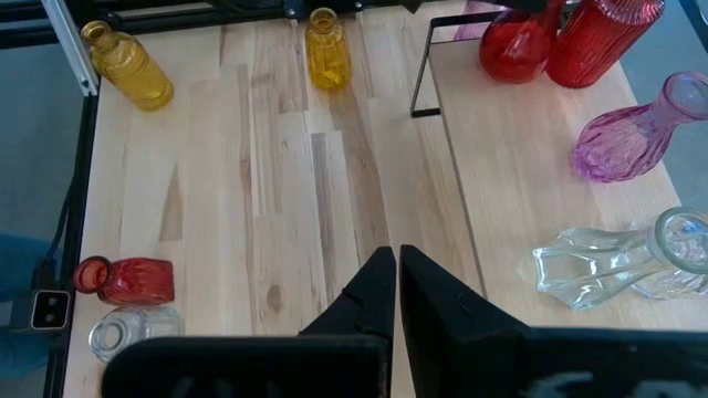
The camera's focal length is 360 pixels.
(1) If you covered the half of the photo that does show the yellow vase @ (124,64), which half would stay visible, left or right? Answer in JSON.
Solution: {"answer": "right"}
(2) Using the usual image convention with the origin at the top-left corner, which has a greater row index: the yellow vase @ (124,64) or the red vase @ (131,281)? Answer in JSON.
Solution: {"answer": "the red vase"}
